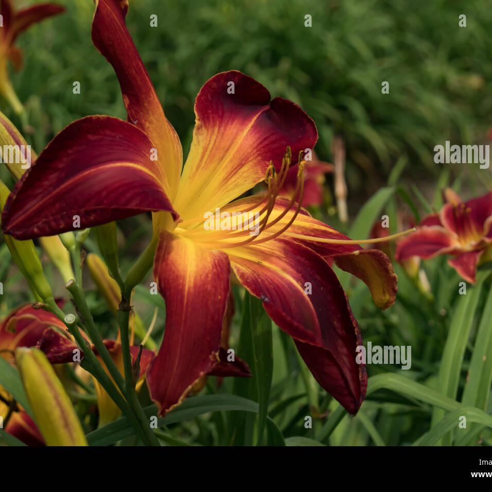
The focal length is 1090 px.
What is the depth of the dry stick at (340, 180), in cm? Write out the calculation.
Edges: (338, 136), (342, 223)
Physical span ≈ 7.6 cm
Apparent span = √((342 - 338)² + (223 - 136)²) = 87 px
Distance from the camera = focal length × physical span / apparent span = 1090 × 7.6 / 87 = 95.2 cm
